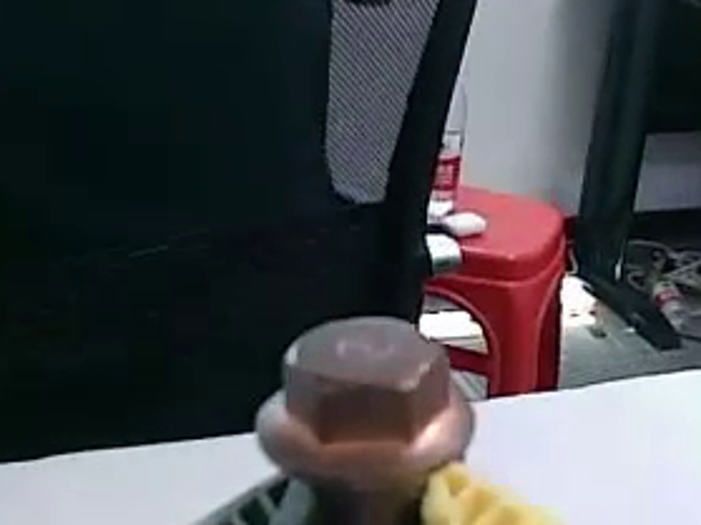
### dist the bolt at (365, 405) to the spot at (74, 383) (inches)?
27.5 inches.

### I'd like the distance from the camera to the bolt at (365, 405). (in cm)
11.8 centimetres.

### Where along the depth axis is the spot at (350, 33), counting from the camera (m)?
0.776 metres.

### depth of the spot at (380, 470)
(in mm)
119 millimetres.

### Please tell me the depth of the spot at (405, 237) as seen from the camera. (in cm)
85.1 centimetres.

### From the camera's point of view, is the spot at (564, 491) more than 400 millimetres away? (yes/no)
Yes.

